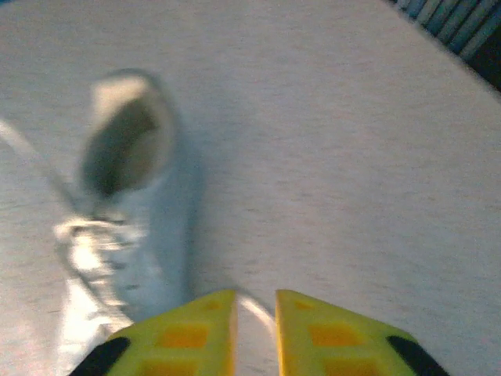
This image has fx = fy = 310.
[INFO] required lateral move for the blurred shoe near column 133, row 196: left
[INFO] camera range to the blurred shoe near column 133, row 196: 18.1 cm
